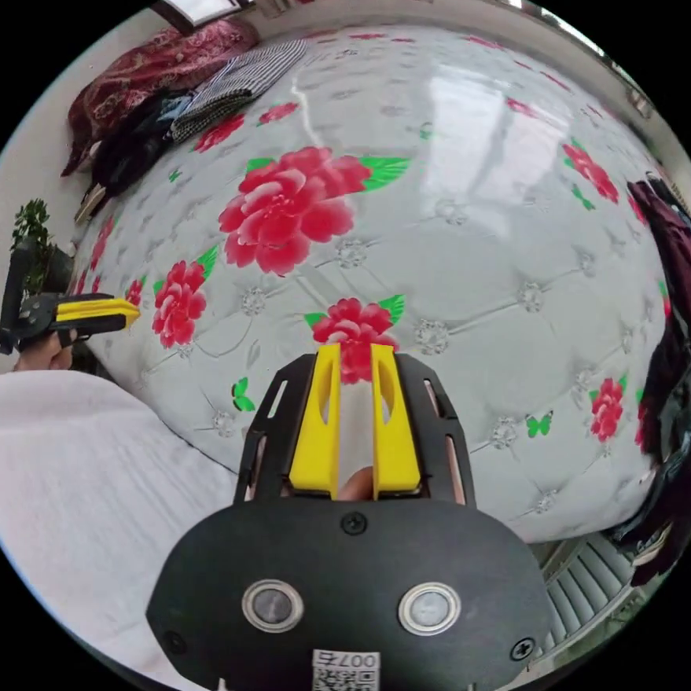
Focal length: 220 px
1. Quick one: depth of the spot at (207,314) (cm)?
Approximately 24.0 centimeters.
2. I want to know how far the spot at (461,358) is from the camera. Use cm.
The camera is 17.8 centimeters from the spot at (461,358).
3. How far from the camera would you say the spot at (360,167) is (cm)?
The spot at (360,167) sits about 21.2 centimeters away.
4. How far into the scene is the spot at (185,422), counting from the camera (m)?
That's 0.232 meters.
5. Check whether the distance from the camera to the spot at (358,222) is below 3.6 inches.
No
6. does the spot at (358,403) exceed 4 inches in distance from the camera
Yes
